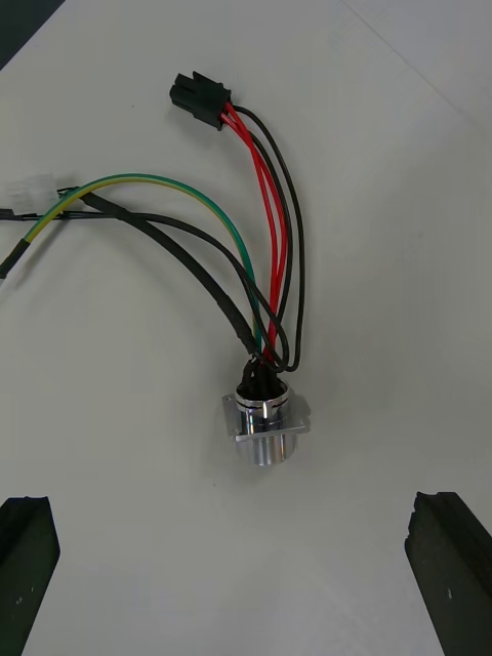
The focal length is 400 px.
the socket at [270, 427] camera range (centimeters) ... 15.9
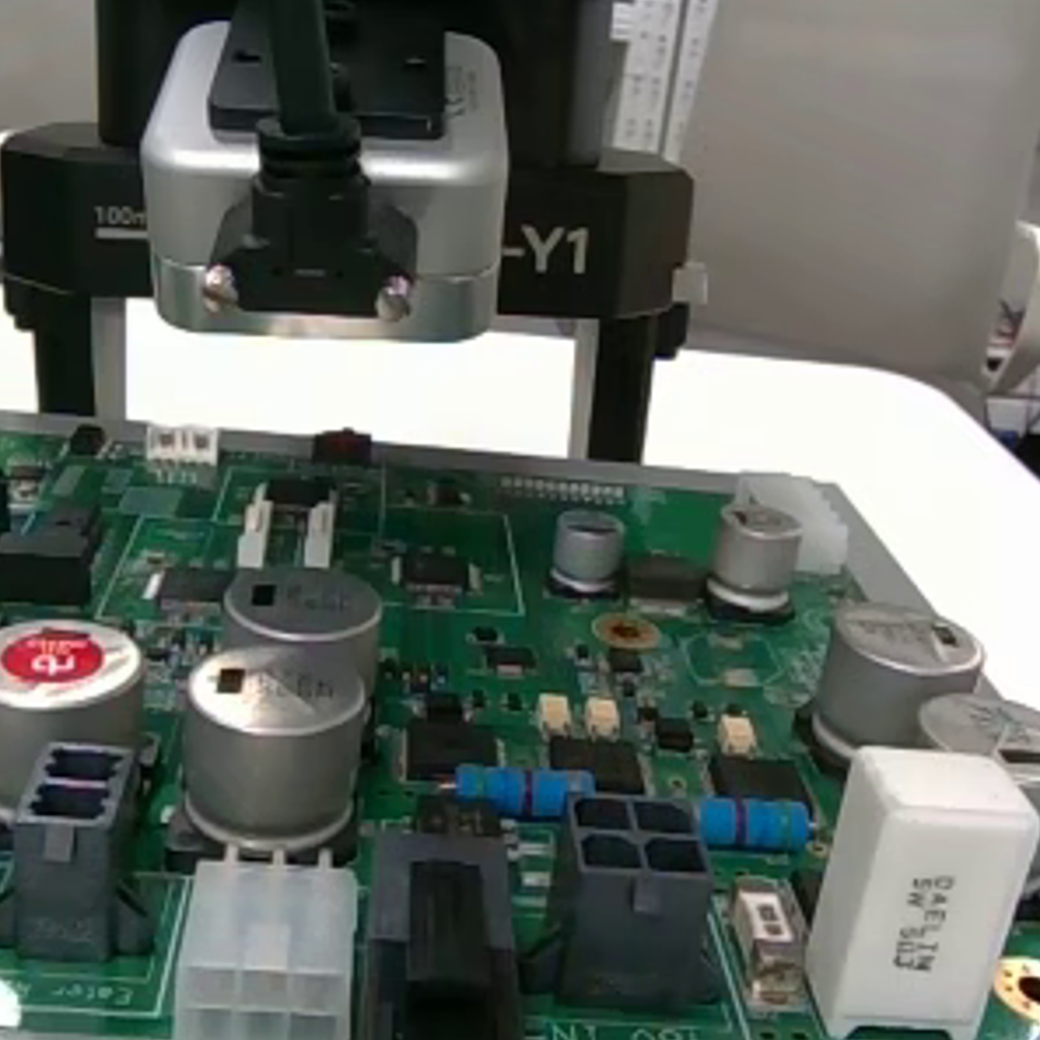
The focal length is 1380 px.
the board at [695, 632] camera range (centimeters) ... 18.9
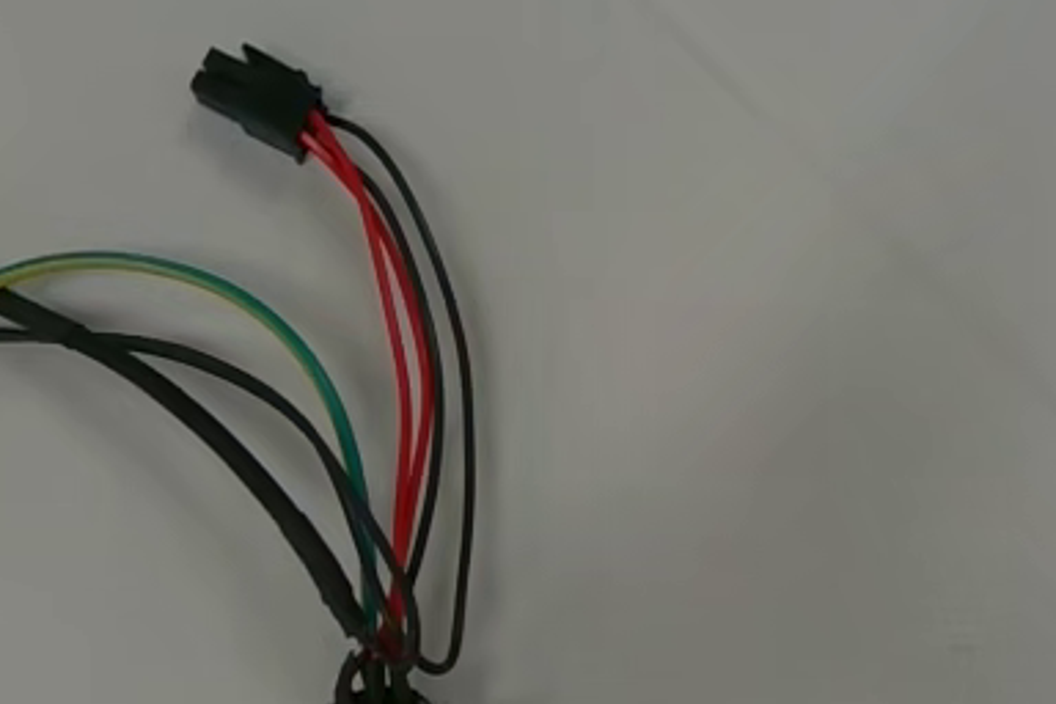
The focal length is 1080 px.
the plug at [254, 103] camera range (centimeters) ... 22.0
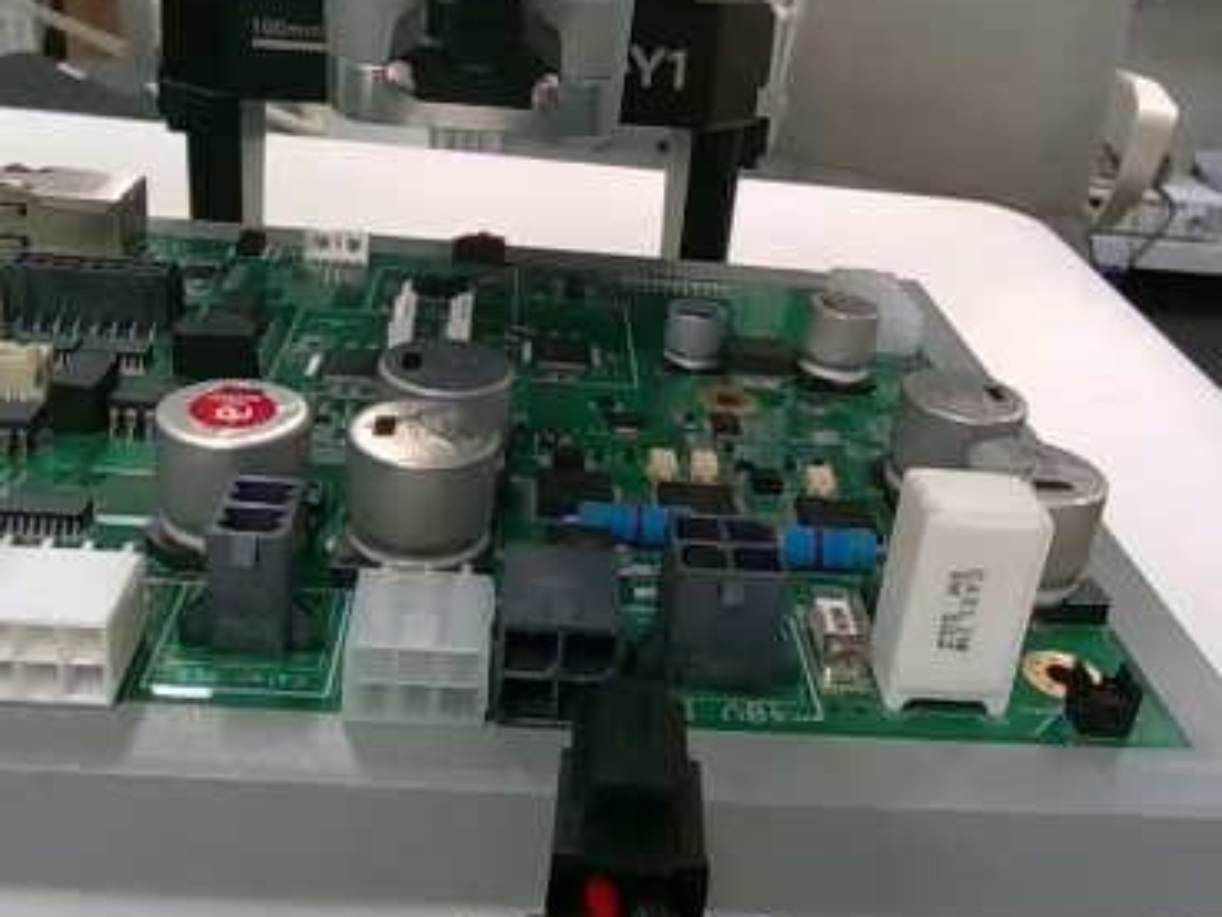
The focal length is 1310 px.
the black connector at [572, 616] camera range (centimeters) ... 13.5
